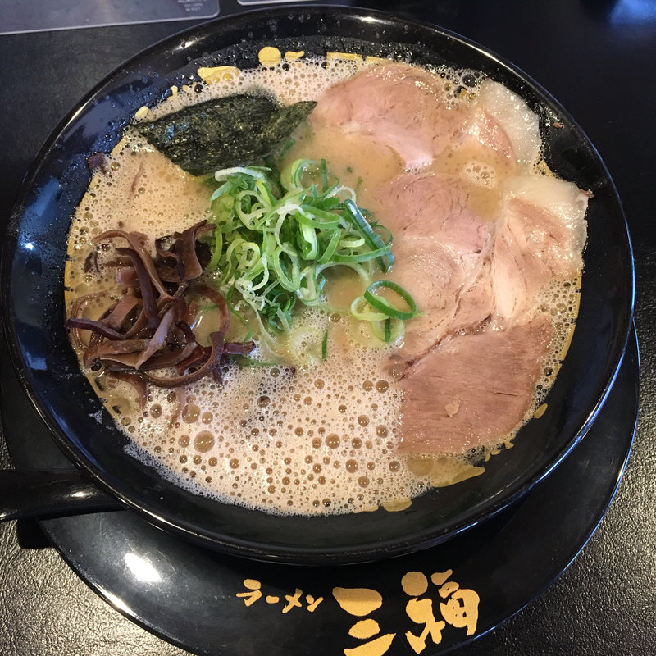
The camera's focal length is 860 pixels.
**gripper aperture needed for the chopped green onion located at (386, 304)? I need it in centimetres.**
about 1.1 cm

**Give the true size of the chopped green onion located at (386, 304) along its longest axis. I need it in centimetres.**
about 1.8 cm

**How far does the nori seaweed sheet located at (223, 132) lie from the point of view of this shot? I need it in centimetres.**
about 30.9 cm

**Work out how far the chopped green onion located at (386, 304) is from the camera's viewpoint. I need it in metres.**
about 0.280 m

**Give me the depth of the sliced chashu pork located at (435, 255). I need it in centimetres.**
about 29.4 cm

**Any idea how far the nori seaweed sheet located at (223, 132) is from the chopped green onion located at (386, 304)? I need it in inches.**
about 3.5 in

